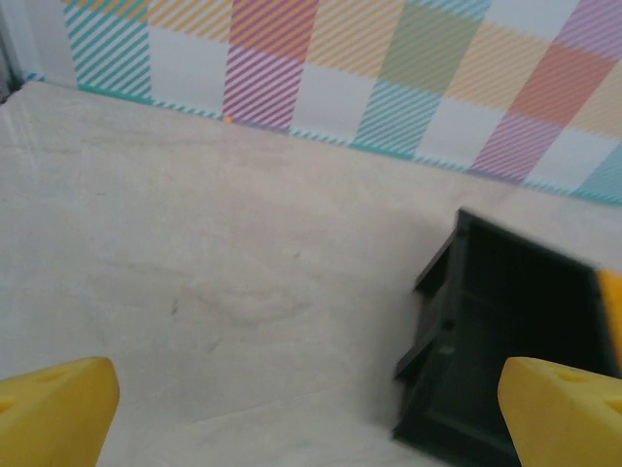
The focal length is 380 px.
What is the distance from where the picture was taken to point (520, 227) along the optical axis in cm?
45.5

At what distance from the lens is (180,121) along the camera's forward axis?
0.435 m

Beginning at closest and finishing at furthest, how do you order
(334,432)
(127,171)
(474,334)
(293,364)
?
(334,432), (293,364), (474,334), (127,171)

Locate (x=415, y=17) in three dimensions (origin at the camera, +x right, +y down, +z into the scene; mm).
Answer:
(116, -229, 399)

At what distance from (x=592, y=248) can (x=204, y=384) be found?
1.556 ft

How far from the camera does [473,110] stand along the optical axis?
47.3cm

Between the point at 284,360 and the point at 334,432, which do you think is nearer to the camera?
the point at 334,432

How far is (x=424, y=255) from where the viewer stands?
38.2 cm

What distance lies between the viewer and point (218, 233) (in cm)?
33.9

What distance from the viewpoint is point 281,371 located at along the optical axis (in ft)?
0.881

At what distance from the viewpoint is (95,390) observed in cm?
8.4

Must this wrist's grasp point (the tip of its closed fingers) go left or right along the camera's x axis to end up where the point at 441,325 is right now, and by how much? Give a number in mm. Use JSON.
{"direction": "right", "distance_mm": 82}

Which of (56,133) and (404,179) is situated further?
(404,179)

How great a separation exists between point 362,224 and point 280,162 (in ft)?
0.383

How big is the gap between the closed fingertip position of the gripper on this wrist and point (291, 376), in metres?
0.187

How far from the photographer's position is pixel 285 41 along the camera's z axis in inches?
16.39

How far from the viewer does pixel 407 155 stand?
0.520m

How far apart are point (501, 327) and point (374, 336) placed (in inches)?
4.87

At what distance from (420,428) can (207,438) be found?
12.7 cm

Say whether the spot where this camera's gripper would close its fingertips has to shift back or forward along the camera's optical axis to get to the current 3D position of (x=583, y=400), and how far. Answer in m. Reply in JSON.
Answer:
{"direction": "back", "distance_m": 0.025}

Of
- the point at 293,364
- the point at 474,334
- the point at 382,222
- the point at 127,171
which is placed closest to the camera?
the point at 293,364

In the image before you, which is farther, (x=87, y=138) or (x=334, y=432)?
(x=87, y=138)

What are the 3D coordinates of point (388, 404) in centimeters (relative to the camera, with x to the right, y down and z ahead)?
(5.9, 12.0, 27.0)

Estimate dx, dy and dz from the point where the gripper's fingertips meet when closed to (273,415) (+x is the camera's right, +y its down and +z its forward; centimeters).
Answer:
(-2.1, 8.3, 15.4)

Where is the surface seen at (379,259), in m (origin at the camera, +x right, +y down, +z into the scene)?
(0.071, 0.023, 0.364)

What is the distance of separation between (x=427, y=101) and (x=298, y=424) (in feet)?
1.283

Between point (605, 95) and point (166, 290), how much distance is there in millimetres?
543
